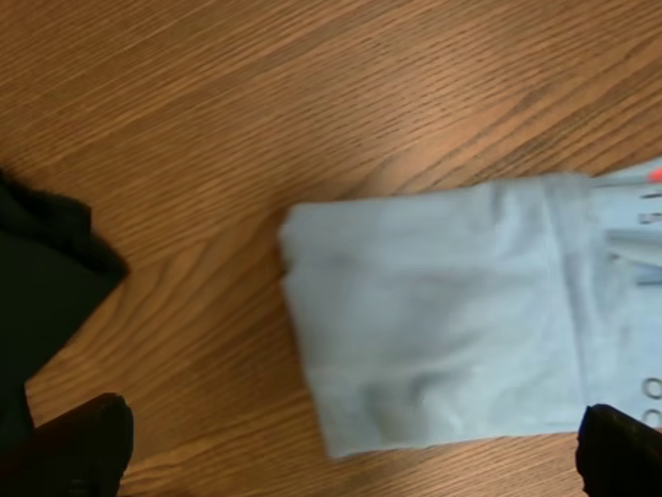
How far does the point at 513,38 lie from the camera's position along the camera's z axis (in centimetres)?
29.0

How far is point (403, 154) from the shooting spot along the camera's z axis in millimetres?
303

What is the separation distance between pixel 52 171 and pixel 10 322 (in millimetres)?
101

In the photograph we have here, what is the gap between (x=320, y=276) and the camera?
312 millimetres

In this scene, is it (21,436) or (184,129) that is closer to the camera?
(184,129)

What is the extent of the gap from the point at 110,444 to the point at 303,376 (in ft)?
0.788

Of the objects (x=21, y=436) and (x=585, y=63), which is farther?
(x=21, y=436)

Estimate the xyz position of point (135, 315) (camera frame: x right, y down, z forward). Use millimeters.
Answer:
(-133, 46, 329)

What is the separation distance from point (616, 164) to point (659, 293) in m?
0.087

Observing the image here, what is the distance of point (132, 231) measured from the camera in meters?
0.323

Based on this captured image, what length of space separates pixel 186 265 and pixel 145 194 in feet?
0.177

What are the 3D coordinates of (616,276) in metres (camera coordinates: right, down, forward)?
(0.179, 0.017, 0.284)

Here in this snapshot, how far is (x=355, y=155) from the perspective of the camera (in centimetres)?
30.6

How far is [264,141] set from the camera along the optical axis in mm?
310

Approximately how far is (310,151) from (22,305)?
0.201 m

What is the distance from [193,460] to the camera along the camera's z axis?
13.24 inches

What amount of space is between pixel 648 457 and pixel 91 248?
32.2 cm

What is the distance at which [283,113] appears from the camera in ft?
1.008

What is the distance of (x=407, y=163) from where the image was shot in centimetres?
30.3

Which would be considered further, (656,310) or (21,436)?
(21,436)

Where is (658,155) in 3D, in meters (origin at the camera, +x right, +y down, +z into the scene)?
(0.210, -0.060, 0.289)
